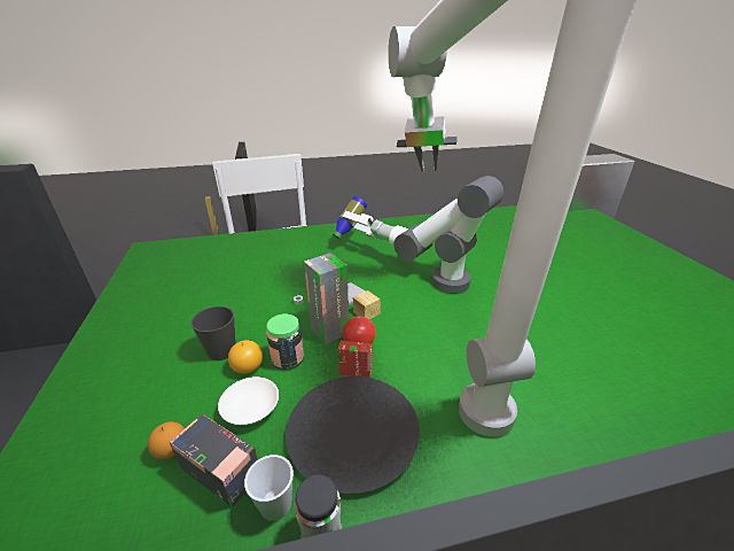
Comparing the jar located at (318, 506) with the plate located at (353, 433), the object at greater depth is the plate.
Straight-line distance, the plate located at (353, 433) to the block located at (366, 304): 344 mm.
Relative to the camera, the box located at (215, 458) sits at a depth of 597 mm.
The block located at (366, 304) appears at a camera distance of 977 mm.
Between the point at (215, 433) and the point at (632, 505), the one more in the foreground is the point at (632, 505).
